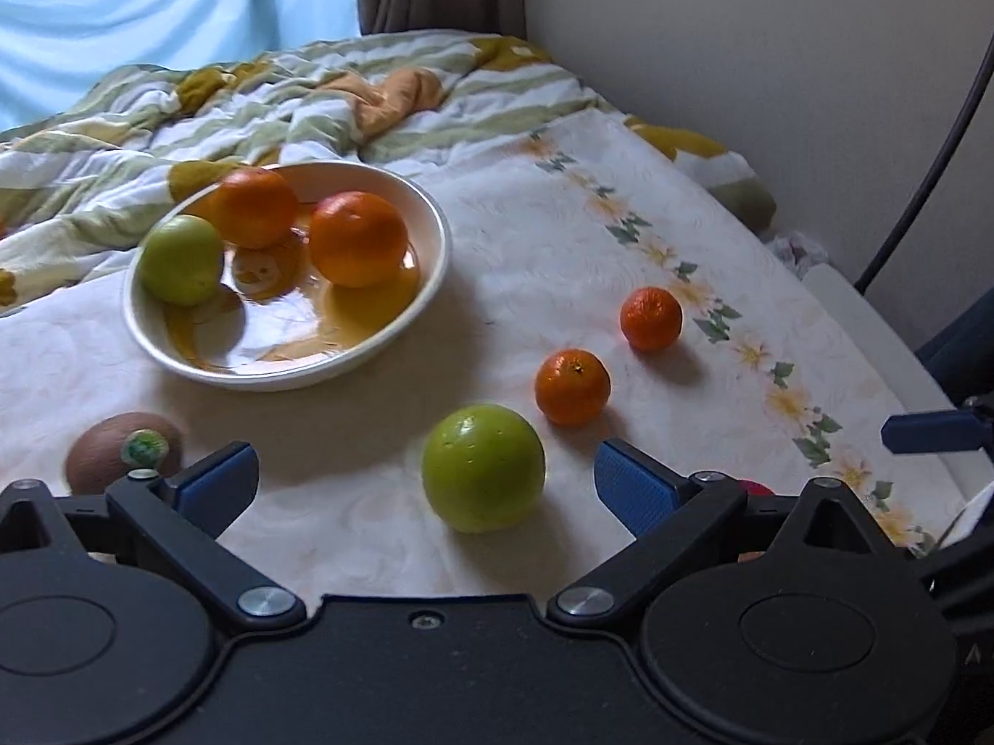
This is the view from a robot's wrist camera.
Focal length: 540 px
Trimming one side off the image so that the kiwi is cut out, which side goes, the left or right?
A. left B. right
A.
If this picture were projected onto a translucent screen, which side would the kiwi be on for someone watching from behind it: right or left?
A. left B. right
B.
